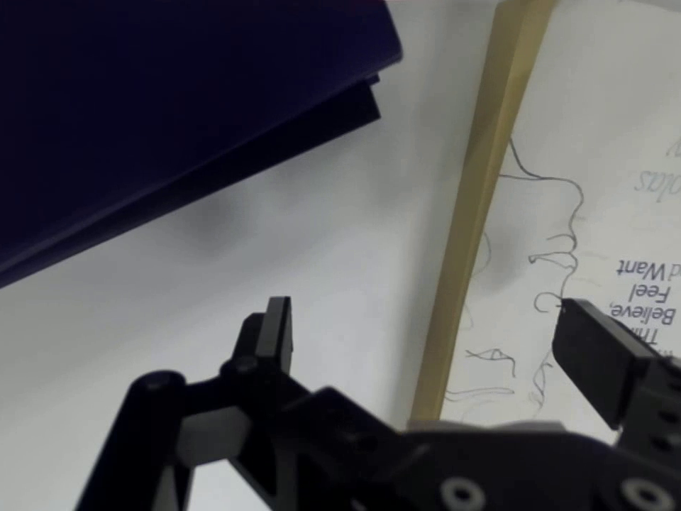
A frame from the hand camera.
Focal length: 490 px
Operator: is the camera less than 400 mm away from the white book seen at x=616, y=227
If it isn't there, say missing.
Robot: Yes.
Operator: What depth would a depth sensor at the camera report for point x=318, y=30? A rough figure will do.
Robot: 117 mm.
Operator: Depth-wise, which is further back, point x=67, y=118 or point x=375, y=198?
Robot: Point x=375, y=198.
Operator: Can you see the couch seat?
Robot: No.
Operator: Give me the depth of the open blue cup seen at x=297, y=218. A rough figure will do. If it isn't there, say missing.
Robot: missing
